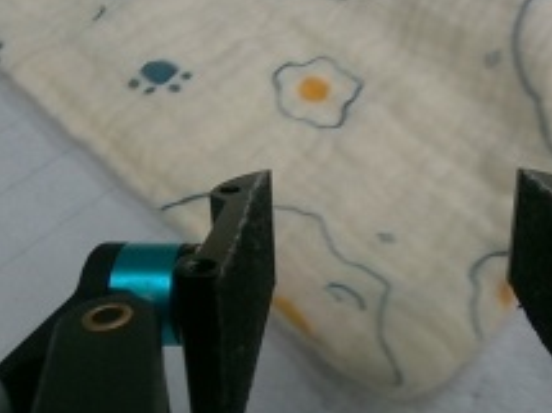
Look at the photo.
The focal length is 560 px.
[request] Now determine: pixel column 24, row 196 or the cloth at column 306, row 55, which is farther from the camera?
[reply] The cloth at column 306, row 55.
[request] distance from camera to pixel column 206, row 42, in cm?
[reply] 18.5 centimeters.
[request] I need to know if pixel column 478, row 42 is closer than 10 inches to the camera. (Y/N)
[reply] Y.
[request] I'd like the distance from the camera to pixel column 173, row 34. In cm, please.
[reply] 18.8 centimeters.
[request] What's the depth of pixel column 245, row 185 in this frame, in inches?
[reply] 3.8 inches.
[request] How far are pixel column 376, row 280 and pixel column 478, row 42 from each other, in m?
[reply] 0.084 meters.
